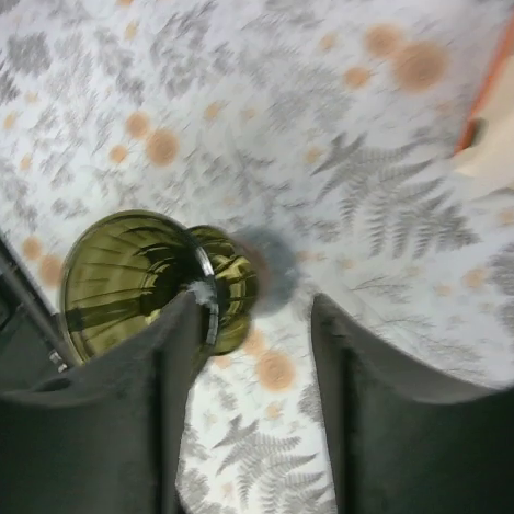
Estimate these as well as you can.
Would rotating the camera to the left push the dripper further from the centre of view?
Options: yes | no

no

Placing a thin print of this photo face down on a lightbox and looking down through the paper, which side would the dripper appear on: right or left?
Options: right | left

right

